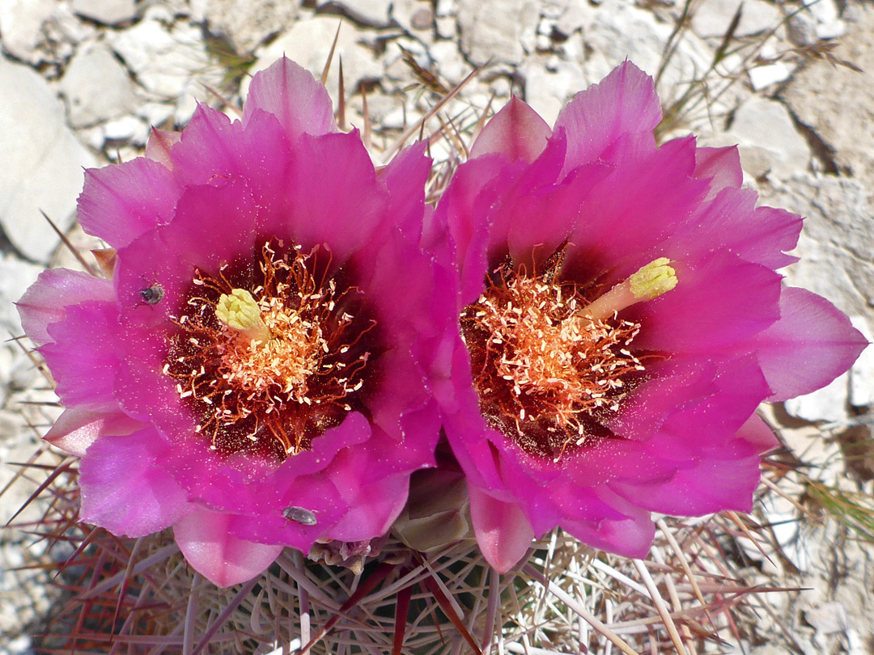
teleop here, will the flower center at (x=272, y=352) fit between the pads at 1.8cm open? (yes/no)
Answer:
No
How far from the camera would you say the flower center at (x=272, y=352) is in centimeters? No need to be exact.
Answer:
I'd say 16cm.
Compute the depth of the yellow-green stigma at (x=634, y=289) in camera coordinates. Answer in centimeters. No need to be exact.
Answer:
That's 15cm.
